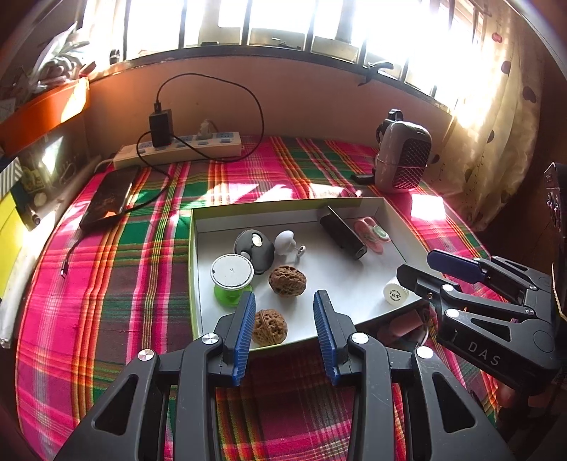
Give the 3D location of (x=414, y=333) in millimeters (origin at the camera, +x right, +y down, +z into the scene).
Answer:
(124, 87, 166)

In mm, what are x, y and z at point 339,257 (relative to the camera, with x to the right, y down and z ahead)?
(61, 18, 233)

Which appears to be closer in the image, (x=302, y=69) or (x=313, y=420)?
(x=313, y=420)

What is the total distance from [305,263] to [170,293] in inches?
5.36

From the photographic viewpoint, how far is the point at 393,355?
0.227 feet

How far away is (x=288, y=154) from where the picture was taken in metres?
0.411

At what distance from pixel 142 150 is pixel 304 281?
14.71 inches

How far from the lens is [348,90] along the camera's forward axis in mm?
419

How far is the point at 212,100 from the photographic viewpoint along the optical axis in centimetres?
38.9

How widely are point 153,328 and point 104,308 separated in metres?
0.063

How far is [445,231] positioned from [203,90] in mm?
556

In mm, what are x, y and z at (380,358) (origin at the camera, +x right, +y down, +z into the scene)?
(35, 42, 65)

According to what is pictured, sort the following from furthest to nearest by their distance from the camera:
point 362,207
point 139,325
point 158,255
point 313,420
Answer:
point 362,207 → point 158,255 → point 139,325 → point 313,420

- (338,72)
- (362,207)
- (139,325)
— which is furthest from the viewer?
(338,72)

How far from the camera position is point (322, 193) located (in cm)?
31.5

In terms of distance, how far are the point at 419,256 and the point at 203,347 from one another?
241 millimetres

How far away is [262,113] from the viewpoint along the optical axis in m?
0.435

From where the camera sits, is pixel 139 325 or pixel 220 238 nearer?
pixel 139 325

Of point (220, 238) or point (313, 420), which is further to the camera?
point (220, 238)

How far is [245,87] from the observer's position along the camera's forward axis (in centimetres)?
38.4

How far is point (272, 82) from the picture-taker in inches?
15.25

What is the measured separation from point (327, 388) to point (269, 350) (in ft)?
0.201

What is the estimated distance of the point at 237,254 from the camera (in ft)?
0.619
